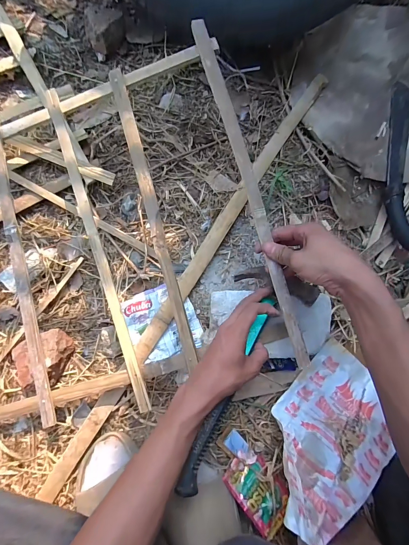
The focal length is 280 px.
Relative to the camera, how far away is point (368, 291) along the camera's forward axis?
30.3cm

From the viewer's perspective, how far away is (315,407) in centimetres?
48.1

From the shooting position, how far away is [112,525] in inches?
10.82

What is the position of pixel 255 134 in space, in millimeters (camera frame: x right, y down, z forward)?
(98, -266, 548)

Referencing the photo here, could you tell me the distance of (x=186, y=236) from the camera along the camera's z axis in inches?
20.35

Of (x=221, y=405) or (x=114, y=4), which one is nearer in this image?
(x=221, y=405)

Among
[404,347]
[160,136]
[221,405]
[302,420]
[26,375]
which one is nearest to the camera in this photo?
[404,347]

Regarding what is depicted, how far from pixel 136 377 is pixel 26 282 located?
0.217 meters

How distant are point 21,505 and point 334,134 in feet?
2.470

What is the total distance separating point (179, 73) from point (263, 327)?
525 millimetres

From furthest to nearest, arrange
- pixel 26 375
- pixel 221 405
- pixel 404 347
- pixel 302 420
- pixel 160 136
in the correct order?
pixel 160 136
pixel 302 420
pixel 26 375
pixel 221 405
pixel 404 347

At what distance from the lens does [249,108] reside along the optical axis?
1.860 feet

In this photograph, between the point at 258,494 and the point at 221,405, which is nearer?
the point at 221,405

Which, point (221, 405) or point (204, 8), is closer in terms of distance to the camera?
point (221, 405)

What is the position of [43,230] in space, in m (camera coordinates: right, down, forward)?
(-0.280, -0.074, 0.495)

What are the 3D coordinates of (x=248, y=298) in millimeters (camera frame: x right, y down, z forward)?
(62, 37, 403)

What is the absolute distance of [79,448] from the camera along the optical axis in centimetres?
43.4

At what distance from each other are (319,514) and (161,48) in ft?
2.864

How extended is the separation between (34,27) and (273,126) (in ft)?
1.609

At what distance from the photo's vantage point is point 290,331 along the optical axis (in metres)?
0.395

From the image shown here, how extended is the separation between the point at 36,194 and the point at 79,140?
0.395 ft

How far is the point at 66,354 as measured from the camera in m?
0.456

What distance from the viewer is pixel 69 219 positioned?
19.77 inches
